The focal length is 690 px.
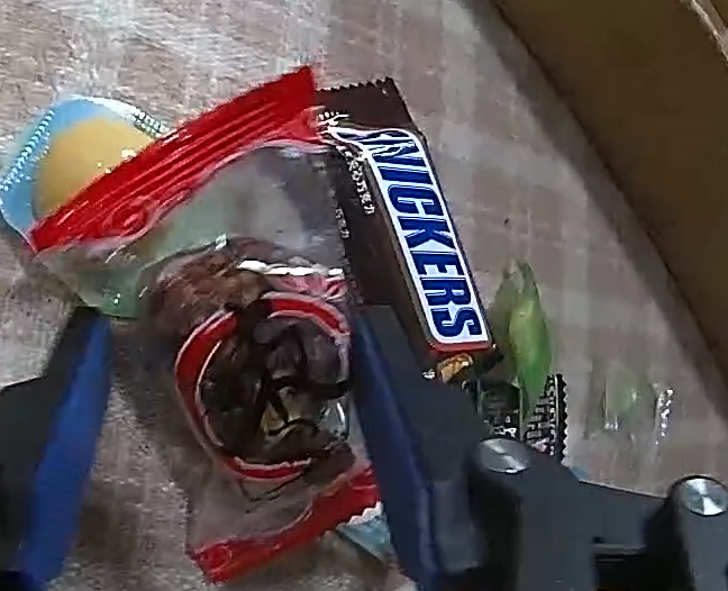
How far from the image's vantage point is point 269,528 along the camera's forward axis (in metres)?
0.127

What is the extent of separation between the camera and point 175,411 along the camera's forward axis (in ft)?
0.437

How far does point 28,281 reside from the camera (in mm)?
118

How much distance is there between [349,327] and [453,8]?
0.119m

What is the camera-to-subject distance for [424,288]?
143mm

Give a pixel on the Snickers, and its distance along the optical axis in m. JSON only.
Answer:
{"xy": [416, 233], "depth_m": 0.144}

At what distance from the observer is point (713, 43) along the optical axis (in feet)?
0.504

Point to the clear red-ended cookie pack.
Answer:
(264,379)

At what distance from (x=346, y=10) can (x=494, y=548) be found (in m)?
0.137

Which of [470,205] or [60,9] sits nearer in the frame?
[60,9]

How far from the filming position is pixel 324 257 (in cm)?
11.5

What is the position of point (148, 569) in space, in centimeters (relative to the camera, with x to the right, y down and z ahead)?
(-3.9, 5.5, 12.4)

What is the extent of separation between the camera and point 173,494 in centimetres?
12.9

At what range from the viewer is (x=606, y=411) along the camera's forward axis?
0.208 m

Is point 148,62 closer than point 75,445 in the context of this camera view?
No

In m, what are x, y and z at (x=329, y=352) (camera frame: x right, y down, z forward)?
(-0.005, 0.009, 0.113)

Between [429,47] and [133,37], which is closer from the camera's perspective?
[133,37]

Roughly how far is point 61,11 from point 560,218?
150mm

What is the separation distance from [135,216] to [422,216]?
64 millimetres
